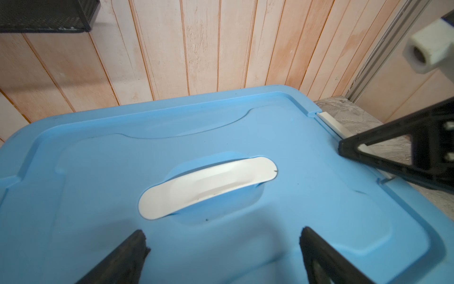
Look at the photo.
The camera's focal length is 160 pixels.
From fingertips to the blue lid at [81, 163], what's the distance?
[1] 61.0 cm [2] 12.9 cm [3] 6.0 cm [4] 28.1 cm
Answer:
2
